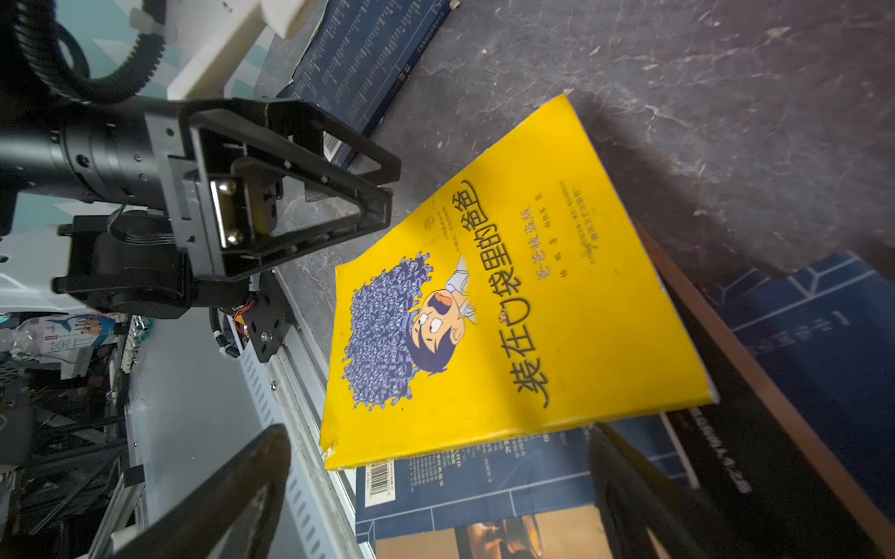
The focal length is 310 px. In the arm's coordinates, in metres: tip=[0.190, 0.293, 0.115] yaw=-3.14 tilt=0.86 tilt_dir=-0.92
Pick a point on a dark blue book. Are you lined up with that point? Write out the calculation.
Dark blue book: pixel (374, 36)
Going straight down, the gripper lands at: (505, 417)
Offset right in the image: about -0.138 m
Offset up in the image: about 0.285 m
Image right, in the arm's axes = (cos(yaw), sin(yaw)) = (cos(-3.14), sin(-3.14)) = (-1.000, -0.002)
Image up, in the arm's axes = (-sin(yaw), cos(yaw)) = (0.002, -1.000)
Move = offset right * image right + offset up * image up = -0.138 * (-1.000, -0.002) + 0.285 * (0.002, -1.000) = (0.139, -0.285) m
Goal = tip + move = (0.190, 0.293) + (0.139, -0.285) = (0.329, 0.008) m
Length of the move = sqrt(0.139^2 + (-0.285)^2) = 0.317 m
Lined up (within 0.02 m)? 0.317 >= 0.02, so no
